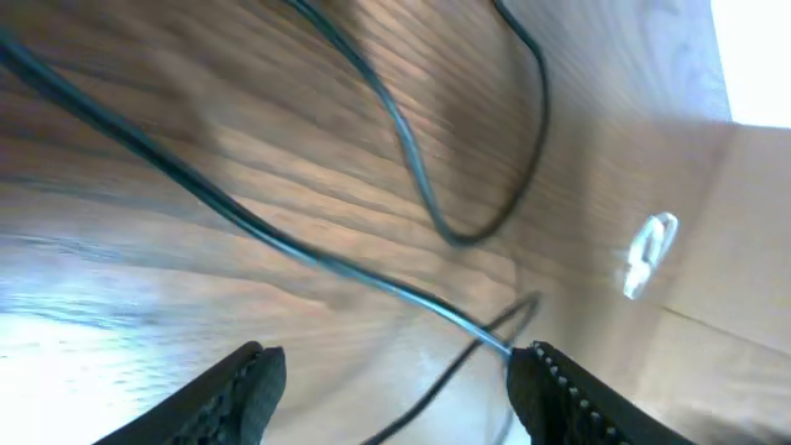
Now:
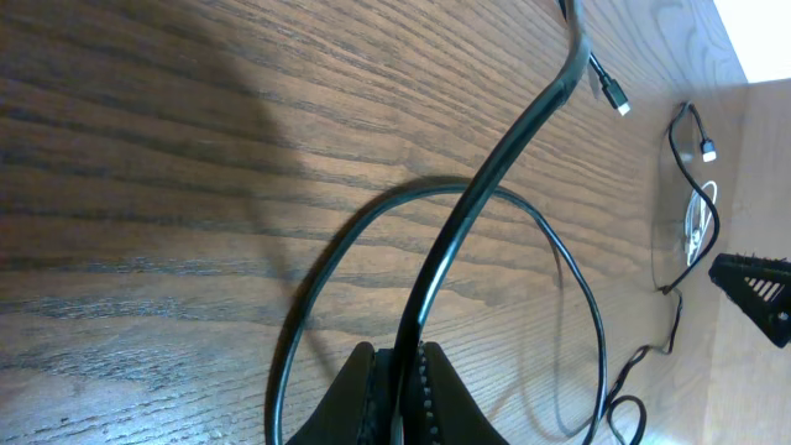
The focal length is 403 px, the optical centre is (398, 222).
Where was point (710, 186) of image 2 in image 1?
[667, 220]
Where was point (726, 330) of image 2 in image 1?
[654, 362]
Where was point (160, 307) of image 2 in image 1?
out of view
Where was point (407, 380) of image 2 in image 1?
on the gripper
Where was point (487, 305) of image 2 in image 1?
[333, 313]
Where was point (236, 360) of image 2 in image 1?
out of view
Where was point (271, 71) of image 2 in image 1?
out of view
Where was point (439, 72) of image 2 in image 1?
out of view
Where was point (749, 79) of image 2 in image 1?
[735, 118]
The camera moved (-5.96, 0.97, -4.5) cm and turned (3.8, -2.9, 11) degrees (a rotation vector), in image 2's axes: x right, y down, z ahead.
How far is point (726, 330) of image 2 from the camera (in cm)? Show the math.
Same point in image 1: (654, 362)
Lens distortion: small
Corrected for the turn = (654, 362) rotated by (-3.8, 2.9, -11) degrees = (716, 341)
Shift in y = 341 - 330 = 11 px
Pixels from centre = 341 - 222 = 119 px
Depth = (focal length * move down - pixels from centre * move ahead) / shift = (403 * 0.97 - 119 * (-4.5)) / 11 = (390.91 - (-535.5)) / 11 = 926.41 / 11 = 84.2 cm
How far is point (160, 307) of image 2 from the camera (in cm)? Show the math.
Same point in image 1: out of view, so can't triangulate
Depth by eye ≈ 10.7 cm
